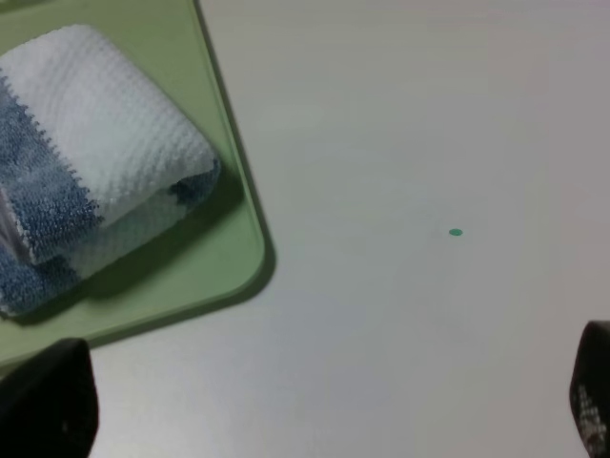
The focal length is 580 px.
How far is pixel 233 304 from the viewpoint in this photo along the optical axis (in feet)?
1.260

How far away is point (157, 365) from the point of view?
366mm

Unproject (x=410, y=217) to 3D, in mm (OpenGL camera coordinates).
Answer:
(75, 7, -408)

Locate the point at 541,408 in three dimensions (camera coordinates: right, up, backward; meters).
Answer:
(0.136, -0.103, -0.334)

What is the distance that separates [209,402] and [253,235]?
0.383 feet

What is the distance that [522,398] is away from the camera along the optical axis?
1.108 ft

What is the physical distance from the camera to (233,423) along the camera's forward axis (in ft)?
1.127

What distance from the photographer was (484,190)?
41.5cm

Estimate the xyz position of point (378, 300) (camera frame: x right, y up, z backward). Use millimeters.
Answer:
(49, -47, -377)

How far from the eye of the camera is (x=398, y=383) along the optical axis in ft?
1.140

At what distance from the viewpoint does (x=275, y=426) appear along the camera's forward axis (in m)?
0.340

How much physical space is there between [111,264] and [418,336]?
214 mm

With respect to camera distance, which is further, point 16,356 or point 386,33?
point 386,33

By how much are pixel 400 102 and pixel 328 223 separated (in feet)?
0.419

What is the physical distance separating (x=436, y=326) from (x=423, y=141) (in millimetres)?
150

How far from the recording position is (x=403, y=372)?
0.351 meters

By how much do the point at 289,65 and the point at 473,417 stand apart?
319mm

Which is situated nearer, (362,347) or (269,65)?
(362,347)

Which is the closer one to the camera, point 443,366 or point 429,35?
point 443,366

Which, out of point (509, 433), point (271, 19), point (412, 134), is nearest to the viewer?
point (509, 433)

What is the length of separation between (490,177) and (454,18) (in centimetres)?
17.5

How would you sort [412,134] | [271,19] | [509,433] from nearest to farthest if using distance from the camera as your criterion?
[509,433], [412,134], [271,19]

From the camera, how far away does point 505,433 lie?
328mm
